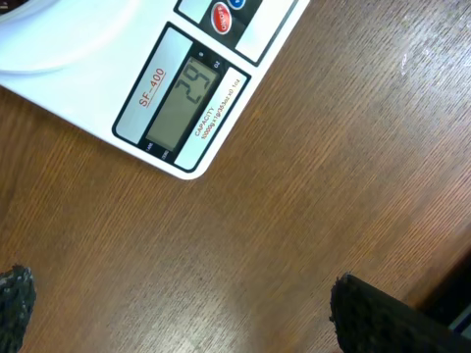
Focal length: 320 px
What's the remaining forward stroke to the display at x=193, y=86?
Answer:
11.4cm.
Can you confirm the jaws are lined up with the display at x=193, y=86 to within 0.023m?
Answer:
No.
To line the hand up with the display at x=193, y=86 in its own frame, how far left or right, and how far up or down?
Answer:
0.3cm to the right; 3.9cm up.
